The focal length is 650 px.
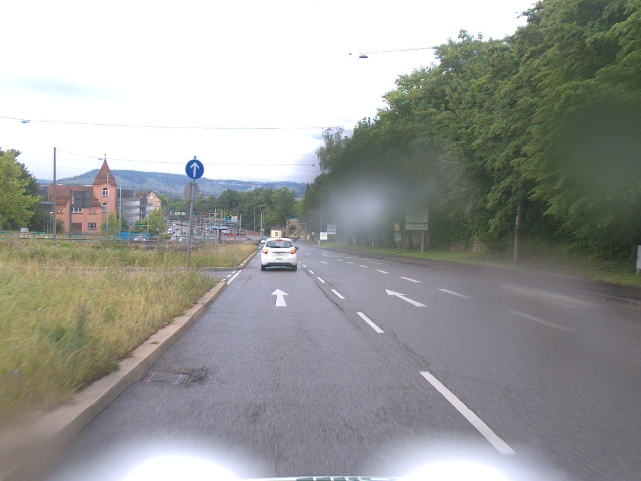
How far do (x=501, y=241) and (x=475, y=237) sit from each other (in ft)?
34.4

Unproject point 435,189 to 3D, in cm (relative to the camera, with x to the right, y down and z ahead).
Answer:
(936, -393, 5259)

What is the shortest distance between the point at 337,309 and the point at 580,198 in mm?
12395

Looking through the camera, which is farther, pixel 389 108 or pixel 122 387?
pixel 389 108

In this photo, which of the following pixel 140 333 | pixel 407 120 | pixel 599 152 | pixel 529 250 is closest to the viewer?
pixel 140 333

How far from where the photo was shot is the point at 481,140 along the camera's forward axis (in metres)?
33.0

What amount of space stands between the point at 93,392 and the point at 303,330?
17.1ft

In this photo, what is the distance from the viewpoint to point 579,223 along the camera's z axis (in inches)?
1051

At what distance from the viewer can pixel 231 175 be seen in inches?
792

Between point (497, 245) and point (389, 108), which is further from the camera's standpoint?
point (389, 108)

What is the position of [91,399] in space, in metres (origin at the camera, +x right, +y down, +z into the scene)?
(-1.97, 1.30, 5.55)

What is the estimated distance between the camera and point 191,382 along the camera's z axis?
686cm

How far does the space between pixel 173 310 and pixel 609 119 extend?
1175cm

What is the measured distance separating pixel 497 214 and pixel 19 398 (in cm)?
3563

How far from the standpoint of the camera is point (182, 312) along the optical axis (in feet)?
37.6

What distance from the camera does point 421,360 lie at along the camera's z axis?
27.3ft

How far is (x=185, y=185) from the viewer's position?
1970 centimetres

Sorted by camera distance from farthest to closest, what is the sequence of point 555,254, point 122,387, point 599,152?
1. point 555,254
2. point 599,152
3. point 122,387

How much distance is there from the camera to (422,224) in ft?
190

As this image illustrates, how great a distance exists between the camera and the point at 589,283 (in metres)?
20.0

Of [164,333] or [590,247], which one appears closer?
[164,333]

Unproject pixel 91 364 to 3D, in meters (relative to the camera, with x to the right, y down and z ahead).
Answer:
(-2.14, 1.11, 6.03)

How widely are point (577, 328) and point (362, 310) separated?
4.31m
